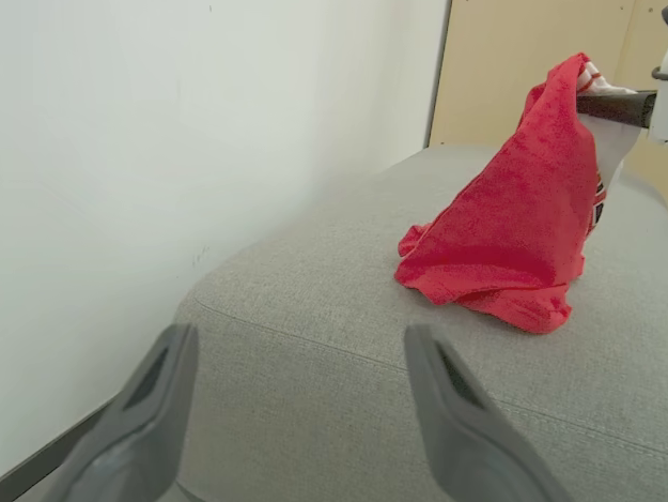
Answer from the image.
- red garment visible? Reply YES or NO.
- YES.
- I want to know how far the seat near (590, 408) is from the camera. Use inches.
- 15.8 in.
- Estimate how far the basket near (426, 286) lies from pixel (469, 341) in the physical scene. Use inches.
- I'd need a view that shows the basket, and this one doesn't.
